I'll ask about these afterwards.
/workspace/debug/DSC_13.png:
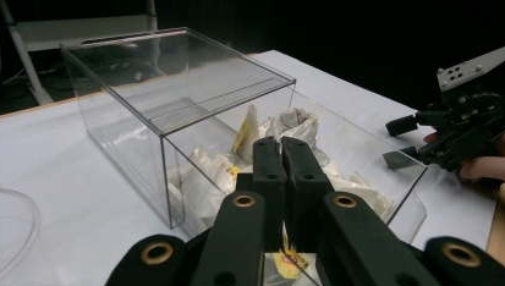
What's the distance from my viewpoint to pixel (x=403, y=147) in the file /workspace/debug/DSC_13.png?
402 mm
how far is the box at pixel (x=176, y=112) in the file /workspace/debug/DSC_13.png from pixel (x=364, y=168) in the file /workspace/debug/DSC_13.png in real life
176 mm
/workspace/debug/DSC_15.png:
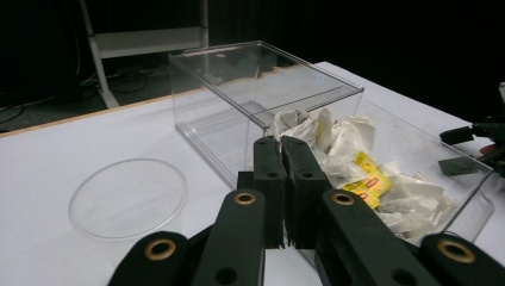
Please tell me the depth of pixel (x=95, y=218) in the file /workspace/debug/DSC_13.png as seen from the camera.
244 mm
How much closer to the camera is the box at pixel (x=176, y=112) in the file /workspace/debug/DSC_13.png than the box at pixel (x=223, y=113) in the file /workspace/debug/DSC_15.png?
63 mm
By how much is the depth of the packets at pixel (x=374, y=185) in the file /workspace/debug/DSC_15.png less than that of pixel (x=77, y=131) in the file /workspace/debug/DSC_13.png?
92 mm
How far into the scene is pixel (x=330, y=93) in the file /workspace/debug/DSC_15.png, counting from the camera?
286 mm
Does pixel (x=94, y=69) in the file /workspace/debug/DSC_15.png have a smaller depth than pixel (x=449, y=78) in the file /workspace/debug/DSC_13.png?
No
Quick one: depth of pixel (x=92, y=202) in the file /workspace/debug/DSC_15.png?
178 mm
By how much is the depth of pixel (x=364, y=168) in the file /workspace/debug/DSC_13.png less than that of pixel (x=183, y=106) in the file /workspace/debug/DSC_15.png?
94 mm
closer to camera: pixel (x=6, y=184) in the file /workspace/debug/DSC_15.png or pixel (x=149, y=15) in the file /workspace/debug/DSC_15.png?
Pixel (x=6, y=184) in the file /workspace/debug/DSC_15.png
